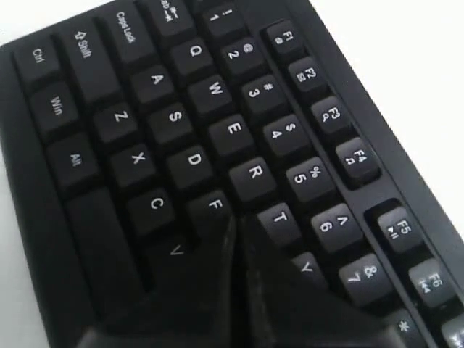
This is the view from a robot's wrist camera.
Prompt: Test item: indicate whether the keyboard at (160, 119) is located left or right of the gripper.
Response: left

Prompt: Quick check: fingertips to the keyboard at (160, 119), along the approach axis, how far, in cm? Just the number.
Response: 3.5

